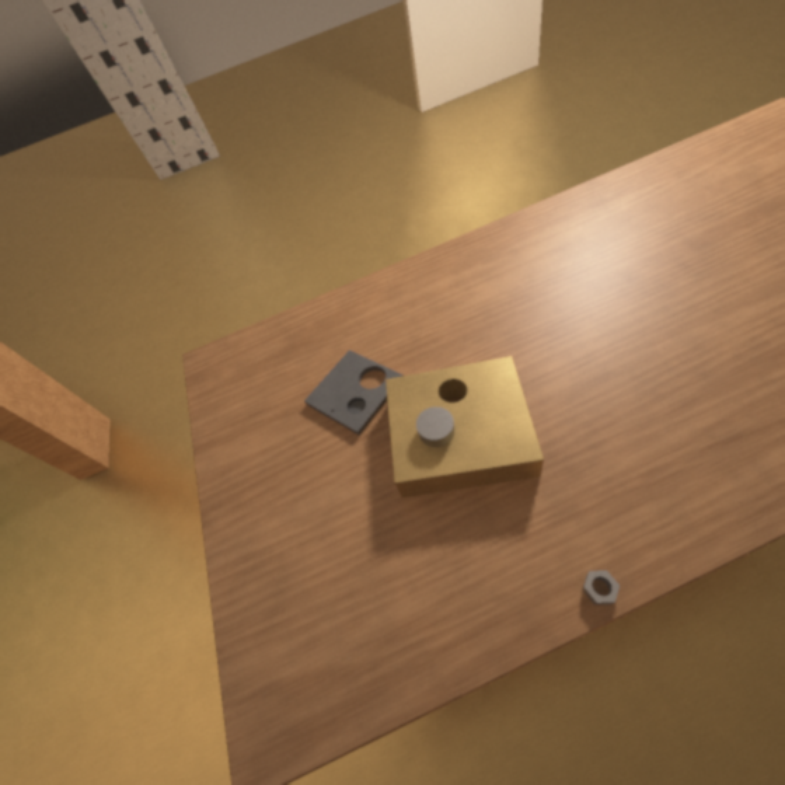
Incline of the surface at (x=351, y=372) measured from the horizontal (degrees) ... 1°
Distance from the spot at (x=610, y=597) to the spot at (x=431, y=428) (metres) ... 0.273 m
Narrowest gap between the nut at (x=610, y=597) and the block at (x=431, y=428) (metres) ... 0.127 m
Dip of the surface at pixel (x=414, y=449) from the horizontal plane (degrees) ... 0°
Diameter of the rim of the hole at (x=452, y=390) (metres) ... 0.042 m
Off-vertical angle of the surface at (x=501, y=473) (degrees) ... 1°
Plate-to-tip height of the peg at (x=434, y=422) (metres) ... 0.021 m
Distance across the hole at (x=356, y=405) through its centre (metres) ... 0.032 m
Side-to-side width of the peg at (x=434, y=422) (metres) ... 0.050 m
